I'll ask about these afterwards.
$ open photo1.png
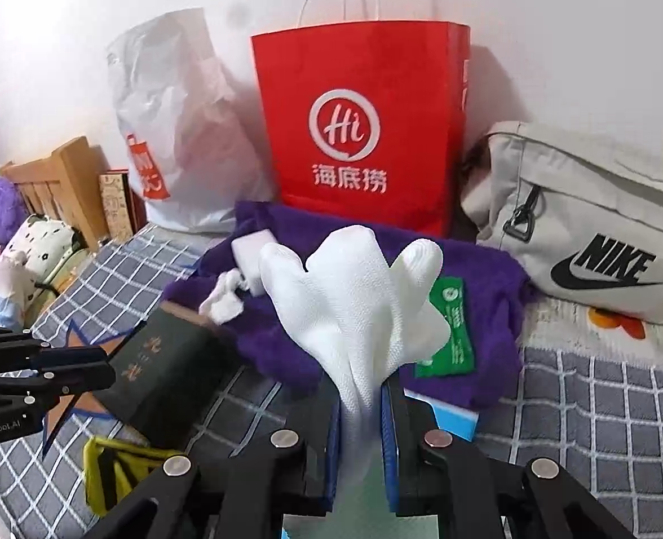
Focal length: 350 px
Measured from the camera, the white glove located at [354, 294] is 10.3 centimetres away.
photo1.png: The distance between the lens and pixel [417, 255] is 11.7 centimetres.
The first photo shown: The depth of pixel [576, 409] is 22.7 centimetres.
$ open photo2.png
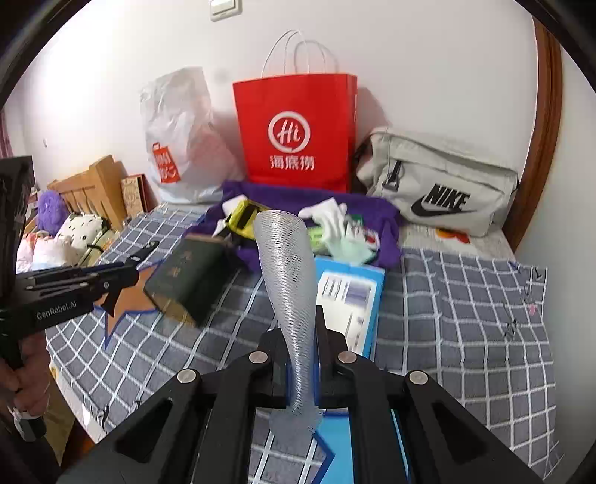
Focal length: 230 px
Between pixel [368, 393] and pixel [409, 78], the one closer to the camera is pixel [368, 393].
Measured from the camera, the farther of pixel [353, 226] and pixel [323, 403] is pixel [353, 226].
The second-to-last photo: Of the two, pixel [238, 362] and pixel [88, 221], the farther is pixel [88, 221].
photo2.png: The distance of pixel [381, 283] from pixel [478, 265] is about 24.6 centimetres.
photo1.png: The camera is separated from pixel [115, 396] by 22.7 centimetres.
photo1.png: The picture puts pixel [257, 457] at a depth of 6.7 centimetres.
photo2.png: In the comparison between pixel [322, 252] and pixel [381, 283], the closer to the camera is pixel [381, 283].
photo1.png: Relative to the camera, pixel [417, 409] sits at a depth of 8.8 centimetres.
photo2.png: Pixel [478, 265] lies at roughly 32.4 centimetres from the camera.
